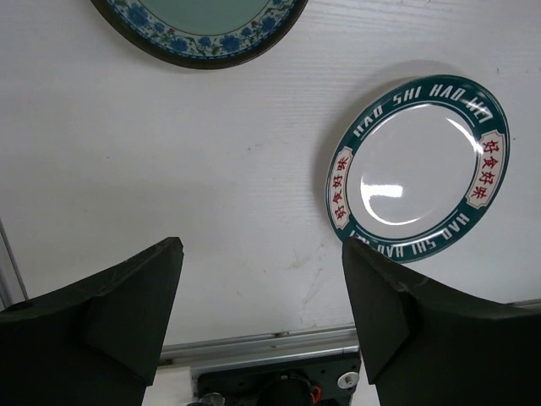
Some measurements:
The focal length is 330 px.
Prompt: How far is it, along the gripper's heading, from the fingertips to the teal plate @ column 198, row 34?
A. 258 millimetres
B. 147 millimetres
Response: B.

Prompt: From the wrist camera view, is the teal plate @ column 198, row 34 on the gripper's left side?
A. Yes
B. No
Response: A.

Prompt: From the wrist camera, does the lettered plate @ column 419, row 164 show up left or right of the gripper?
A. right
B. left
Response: A.

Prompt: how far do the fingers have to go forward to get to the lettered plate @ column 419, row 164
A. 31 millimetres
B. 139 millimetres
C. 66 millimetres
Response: B.

